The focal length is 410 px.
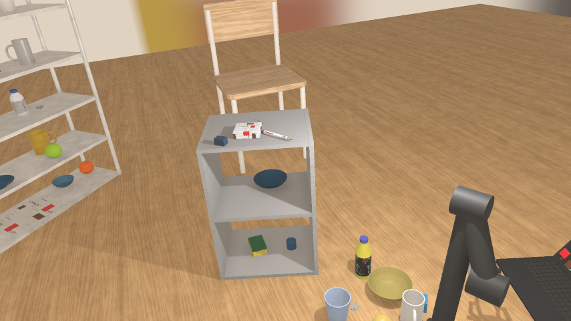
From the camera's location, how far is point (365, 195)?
6.616 feet

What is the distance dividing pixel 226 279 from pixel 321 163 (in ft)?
3.169

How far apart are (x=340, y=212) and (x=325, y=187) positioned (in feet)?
0.752

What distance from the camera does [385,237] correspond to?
5.691ft

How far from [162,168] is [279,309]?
1.279 meters

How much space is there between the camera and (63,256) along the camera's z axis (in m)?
1.762

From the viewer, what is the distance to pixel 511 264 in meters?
1.539

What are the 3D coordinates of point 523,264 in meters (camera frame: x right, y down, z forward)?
(0.883, 0.387, 1.536)

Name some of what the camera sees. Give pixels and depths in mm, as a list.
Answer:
- block (220,141): 1310 mm
- box (247,130): 1349 mm
- cylinder (291,243): 1663 mm
- bowl (389,283): 1503 mm

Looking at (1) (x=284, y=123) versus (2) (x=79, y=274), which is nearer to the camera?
(1) (x=284, y=123)

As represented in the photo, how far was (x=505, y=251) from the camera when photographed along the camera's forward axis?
1617 mm

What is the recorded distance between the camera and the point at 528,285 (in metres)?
1.446

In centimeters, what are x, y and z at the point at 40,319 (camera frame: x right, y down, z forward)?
(-88.0, 57.3, 146.4)

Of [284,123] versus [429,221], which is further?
[429,221]

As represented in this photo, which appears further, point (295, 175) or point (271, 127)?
point (295, 175)

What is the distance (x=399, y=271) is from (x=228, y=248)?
68.1cm

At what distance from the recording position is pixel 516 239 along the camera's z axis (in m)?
1.673

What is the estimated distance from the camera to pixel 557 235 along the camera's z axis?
168.1 centimetres
